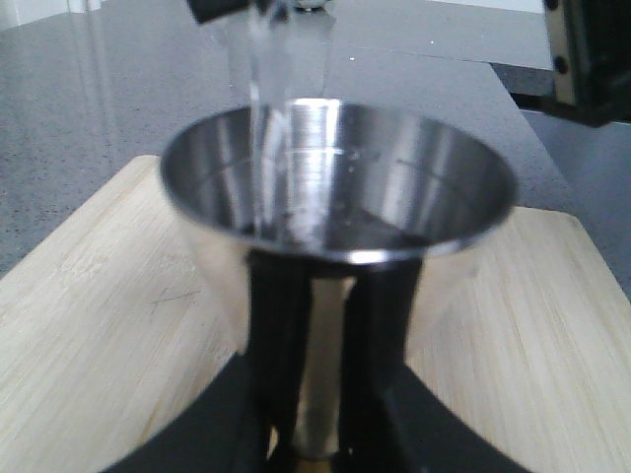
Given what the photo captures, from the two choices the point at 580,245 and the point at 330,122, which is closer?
the point at 330,122

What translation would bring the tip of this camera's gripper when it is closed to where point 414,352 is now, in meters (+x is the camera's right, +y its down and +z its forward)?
(0.039, 0.020, 0.075)

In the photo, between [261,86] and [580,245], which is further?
[580,245]

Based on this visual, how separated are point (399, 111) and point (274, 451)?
5.6 cm

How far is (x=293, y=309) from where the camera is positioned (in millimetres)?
49

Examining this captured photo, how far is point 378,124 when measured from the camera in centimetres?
8.2

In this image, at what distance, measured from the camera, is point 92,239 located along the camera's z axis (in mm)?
235

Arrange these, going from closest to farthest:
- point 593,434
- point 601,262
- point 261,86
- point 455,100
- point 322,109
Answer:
point 322,109 → point 261,86 → point 593,434 → point 601,262 → point 455,100

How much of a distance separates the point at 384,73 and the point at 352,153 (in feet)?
1.807

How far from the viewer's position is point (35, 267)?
21.4 centimetres

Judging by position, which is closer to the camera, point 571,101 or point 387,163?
point 387,163

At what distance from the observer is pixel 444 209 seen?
0.082 meters

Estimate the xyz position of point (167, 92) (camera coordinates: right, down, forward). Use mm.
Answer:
(-145, -121, 475)

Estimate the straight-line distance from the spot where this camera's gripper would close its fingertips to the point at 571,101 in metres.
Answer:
0.088

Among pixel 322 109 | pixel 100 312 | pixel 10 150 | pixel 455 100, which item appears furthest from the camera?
pixel 455 100

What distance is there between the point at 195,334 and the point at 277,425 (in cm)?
12.4

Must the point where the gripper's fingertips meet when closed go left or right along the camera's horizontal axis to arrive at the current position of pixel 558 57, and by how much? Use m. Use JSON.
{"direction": "right", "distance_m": 0.057}

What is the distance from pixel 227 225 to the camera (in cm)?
8.0

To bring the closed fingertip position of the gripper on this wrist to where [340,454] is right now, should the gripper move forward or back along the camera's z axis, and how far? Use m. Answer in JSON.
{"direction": "back", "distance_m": 0.035}

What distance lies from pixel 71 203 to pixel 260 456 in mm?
270

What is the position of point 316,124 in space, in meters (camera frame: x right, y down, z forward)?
(0.000, -0.015, 0.081)

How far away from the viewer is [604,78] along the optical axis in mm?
109

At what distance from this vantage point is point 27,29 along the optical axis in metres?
0.622

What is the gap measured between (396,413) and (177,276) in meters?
0.161

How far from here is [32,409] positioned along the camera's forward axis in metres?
0.158

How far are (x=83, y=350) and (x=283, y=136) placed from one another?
0.141m

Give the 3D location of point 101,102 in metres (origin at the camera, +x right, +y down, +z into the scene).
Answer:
(-0.191, -0.101, 0.435)
